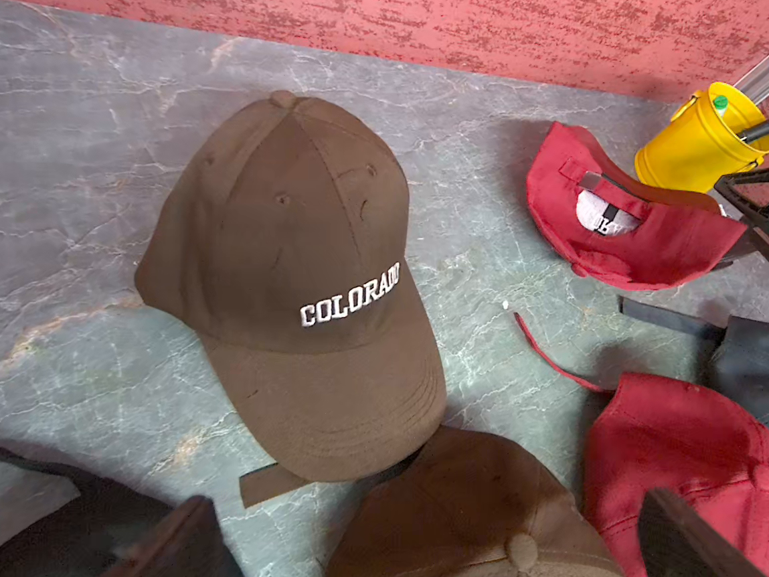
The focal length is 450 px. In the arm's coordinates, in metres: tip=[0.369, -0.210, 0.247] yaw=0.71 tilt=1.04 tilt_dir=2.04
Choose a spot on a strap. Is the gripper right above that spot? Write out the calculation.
Strap: at (561, 371)
Where the gripper would land: (287, 531)
Gap right in the picture ≈ 0.217 m
Gap up in the picture ≈ 0.116 m
Picture right, in the arm's axes = (cos(yaw), sin(yaw)) = (cos(0.71), sin(0.71)) = (0.758, 0.652)
Picture up, in the arm's axes = (-sin(yaw), cos(yaw)) = (-0.652, 0.758)
Move = gap right × picture right + gap up × picture up = 0.217 × (0.758, 0.652) + 0.116 × (-0.652, 0.758) = (0.089, 0.229) m
New position = tip + move = (0.369, -0.210) + (0.089, 0.229) = (0.458, 0.019) m
Distance to move = √(0.089² + 0.229²) = 0.246 m
Lined up (within 0.02 m)? 0.246 ≥ 0.02, so no
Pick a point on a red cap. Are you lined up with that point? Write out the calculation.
Red cap: at (663, 237)
Where the gripper would land: (287, 531)
Gap right in the picture ≈ 0.317 m
Gap up in the picture ≈ 0.237 m
Picture right, in the arm's axes = (cos(yaw), sin(yaw)) = (cos(0.71), sin(0.71)) = (0.758, 0.652)
Picture up, in the arm's axes = (-sin(yaw), cos(yaw)) = (-0.652, 0.758)
Move = gap right × picture right + gap up × picture up = 0.317 × (0.758, 0.652) + 0.237 × (-0.652, 0.758) = (0.086, 0.386) m
New position = tip + move = (0.369, -0.210) + (0.086, 0.386) = (0.455, 0.176) m
Distance to move = √(0.086² + 0.386²) = 0.395 m
Lined up (within 0.02 m)? 0.395 ≥ 0.02, so no
